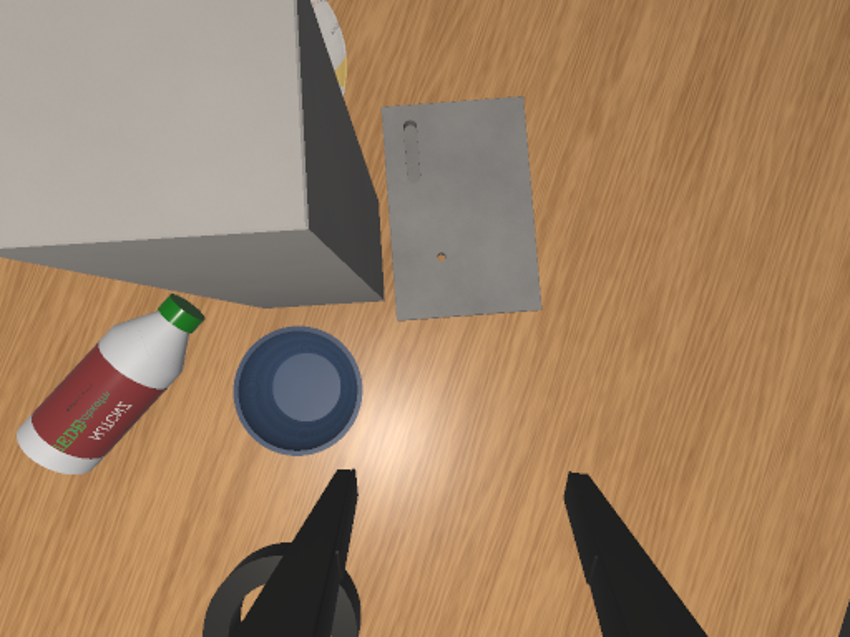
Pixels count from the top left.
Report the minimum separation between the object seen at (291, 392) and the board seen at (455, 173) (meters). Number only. 0.05
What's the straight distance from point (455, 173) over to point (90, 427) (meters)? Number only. 0.32
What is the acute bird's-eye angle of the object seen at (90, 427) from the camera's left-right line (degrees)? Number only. 48
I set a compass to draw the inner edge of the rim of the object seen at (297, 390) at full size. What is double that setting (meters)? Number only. 0.09
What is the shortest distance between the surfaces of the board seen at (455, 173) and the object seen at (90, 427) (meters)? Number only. 0.15
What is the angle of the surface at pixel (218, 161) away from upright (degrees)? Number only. 90
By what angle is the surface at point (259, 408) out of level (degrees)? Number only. 53
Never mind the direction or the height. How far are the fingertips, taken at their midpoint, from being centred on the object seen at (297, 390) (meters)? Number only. 0.10
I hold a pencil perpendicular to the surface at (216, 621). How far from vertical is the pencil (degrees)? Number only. 0
